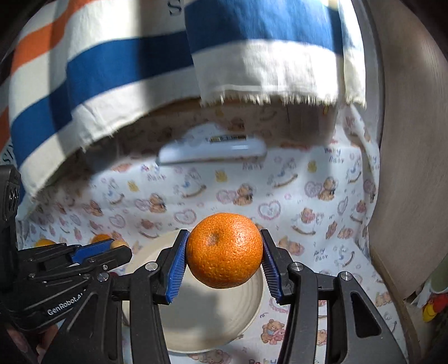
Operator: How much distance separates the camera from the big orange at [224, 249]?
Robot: Maybe 9.0 cm.
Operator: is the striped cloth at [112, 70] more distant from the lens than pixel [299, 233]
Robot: No.
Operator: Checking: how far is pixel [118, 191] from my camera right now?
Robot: I'd estimate 23.6 cm.
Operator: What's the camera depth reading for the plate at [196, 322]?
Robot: Looks like 16.1 cm.
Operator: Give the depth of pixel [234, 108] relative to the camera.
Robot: The camera is 30.7 cm from pixel [234, 108].
